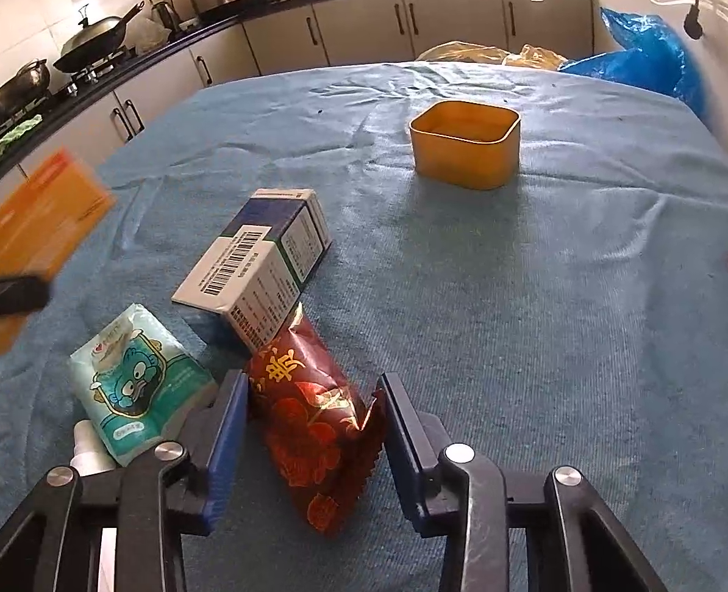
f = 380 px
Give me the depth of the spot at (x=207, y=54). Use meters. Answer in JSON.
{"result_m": 1.145}
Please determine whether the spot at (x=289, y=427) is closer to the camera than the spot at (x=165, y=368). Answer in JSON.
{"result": true}
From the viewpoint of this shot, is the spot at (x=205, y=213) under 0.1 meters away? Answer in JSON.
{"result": false}
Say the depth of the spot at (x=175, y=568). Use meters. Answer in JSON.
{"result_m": 0.045}
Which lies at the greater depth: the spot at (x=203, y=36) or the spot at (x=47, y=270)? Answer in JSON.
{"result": "spot at (x=203, y=36)"}
